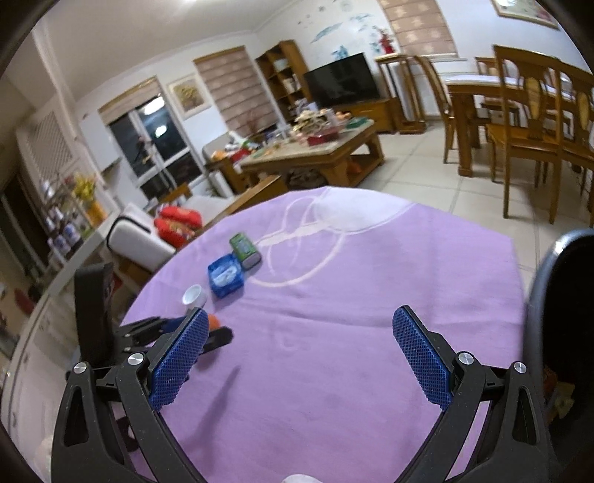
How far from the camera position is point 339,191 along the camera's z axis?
391 millimetres

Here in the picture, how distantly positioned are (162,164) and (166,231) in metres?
2.776

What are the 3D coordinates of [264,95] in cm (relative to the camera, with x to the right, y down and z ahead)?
(-66.2, -304.5, 379.9)

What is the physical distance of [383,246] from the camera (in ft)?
0.854

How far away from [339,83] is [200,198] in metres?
2.674

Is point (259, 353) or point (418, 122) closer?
point (259, 353)

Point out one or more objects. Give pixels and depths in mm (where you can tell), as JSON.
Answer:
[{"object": "cup", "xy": [194, 294], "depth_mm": 316}, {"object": "orange", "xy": [214, 321]}]

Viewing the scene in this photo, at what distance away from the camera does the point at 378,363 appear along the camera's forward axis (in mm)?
164

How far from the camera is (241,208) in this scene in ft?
3.451

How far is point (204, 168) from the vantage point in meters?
3.479

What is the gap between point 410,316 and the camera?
9.3 centimetres

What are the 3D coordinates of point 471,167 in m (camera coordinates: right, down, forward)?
(1.537, -0.730, 1.522)

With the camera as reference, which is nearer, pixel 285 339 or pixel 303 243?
pixel 285 339

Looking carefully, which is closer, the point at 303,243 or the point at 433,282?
the point at 433,282

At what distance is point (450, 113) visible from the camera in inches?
56.63

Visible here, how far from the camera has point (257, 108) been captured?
3784 millimetres

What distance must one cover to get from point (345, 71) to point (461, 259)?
3627 millimetres

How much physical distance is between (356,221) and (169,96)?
411.5 centimetres
